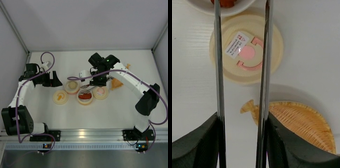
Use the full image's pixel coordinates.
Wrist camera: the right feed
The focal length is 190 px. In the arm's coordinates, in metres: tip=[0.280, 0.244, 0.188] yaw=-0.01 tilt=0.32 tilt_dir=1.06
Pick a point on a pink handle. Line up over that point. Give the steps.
Pink handle: at (257, 41)
Going straight down, the gripper lands at: (227, 44)
Gap right in the picture ≈ 0.045 m
Gap up in the picture ≈ 0.003 m
Picture right, in the arm's axes = (cos(yaw), sin(yaw)) = (cos(-0.01), sin(-0.01)) = (1.000, -0.010)
Picture up, in the arm's axes = (-sin(yaw), cos(yaw)) = (0.010, 1.000)
Move = gap right · picture right + gap up · picture up = 0.045 · (1.000, -0.010) + 0.003 · (0.010, 1.000) = (0.045, 0.003) m
Target = tip + move = (0.280, 0.244) + (0.045, 0.003) = (0.325, 0.247) m
Length of the move = √(0.045² + 0.003²) = 0.045 m
Lined up to begin with (within 0.02 m)? 0.045 ≥ 0.02, so no
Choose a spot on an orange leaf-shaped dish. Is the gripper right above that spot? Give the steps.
Orange leaf-shaped dish: at (299, 120)
Going straight down, the gripper lands at: (227, 44)
Gap right in the picture ≈ 0.149 m
Gap up in the picture ≈ -0.179 m
Picture right, in the arm's axes = (cos(yaw), sin(yaw)) = (cos(-0.01), sin(-0.01)) = (1.000, -0.010)
Picture up, in the arm's axes = (-sin(yaw), cos(yaw)) = (0.010, 1.000)
Move = gap right · picture right + gap up · picture up = 0.149 · (1.000, -0.010) + (-0.179) · (0.010, 1.000) = (0.147, -0.180) m
Target = tip + move = (0.280, 0.244) + (0.147, -0.180) = (0.427, 0.064) m
Length of the move = √(0.147² + (-0.180)²) = 0.232 m
Lined up (within 0.02 m)? 0.232 ≥ 0.02, so no
